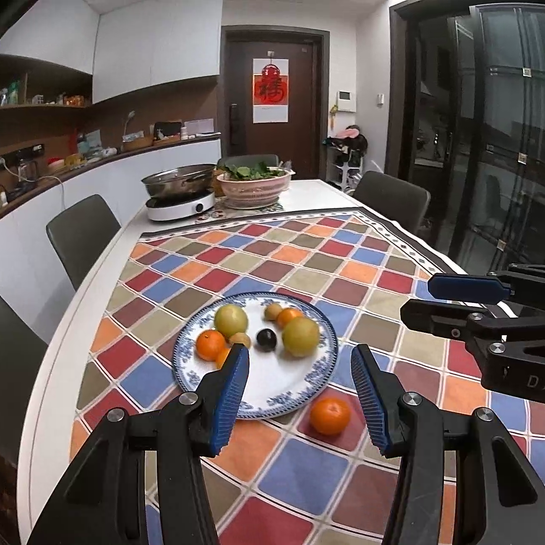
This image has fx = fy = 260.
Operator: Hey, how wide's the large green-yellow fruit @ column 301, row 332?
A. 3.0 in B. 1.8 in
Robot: B
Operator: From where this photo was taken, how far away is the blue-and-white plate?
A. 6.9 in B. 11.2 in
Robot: B
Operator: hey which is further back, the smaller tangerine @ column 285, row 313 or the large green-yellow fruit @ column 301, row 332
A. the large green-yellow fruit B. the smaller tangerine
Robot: B
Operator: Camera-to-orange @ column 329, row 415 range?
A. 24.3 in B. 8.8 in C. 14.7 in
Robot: B
